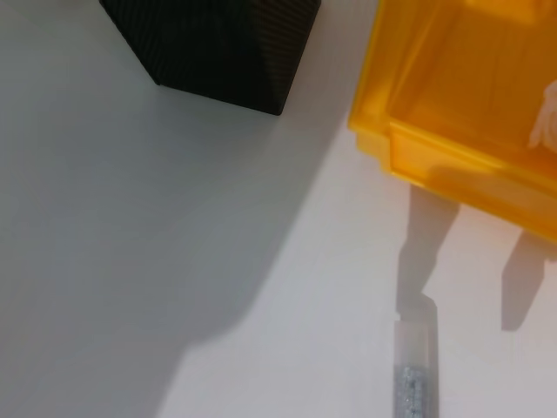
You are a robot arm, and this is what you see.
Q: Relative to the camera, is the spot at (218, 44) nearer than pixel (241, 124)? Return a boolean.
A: true
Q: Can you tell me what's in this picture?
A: A pale surface holds part of a yellow-orange plastic bin, a black ridged object and a small clear item with grey contents, with soft shadows falling across it.
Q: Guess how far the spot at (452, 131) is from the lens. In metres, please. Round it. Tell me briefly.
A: Roughly 0.25 metres.
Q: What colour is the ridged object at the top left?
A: Black
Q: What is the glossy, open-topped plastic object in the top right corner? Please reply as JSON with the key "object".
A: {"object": "plastic bin"}
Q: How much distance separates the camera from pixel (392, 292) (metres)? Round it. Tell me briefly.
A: Somewhere near 0.24 metres.
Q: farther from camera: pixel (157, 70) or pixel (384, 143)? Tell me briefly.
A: Pixel (157, 70), by depth.
